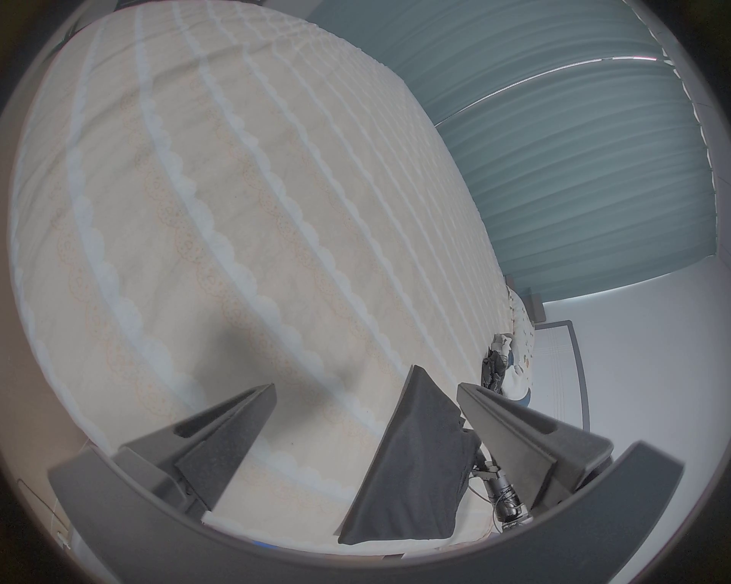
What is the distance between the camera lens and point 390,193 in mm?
299

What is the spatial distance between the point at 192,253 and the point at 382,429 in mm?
239

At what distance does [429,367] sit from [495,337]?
0.555 m

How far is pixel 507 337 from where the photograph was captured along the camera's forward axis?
2.127 ft

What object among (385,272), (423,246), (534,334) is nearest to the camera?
(385,272)

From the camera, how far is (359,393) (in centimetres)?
18.2

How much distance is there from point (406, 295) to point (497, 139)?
1497 mm

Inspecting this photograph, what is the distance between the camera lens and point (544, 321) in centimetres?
123.6

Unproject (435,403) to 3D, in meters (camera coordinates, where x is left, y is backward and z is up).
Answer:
(-0.099, -0.247, -0.158)

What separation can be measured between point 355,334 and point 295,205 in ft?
0.451

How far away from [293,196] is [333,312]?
11.8cm

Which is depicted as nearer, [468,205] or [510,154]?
[468,205]

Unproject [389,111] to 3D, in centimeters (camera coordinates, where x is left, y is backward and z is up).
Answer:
(-6.7, -41.7, 49.3)

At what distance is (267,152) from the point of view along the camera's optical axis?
6.12 inches

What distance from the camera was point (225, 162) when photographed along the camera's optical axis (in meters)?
0.125

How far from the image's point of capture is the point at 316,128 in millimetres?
209

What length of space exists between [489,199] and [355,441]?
64.96 inches

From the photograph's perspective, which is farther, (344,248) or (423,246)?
(423,246)

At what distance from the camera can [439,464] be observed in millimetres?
228

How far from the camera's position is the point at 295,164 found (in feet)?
0.582

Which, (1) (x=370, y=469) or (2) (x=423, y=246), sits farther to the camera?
(2) (x=423, y=246)

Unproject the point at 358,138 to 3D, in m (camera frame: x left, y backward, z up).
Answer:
(0.011, -0.271, 0.249)

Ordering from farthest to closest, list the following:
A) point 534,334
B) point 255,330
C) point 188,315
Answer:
point 534,334, point 255,330, point 188,315
